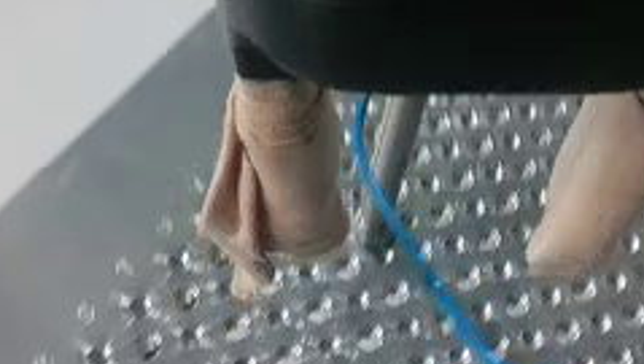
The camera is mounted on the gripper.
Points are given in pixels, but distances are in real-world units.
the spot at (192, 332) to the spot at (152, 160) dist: 7.2cm
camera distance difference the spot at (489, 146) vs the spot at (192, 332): 6.1cm
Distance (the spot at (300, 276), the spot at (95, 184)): 8.1cm
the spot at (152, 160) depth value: 31.4cm
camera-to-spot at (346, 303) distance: 28.7cm
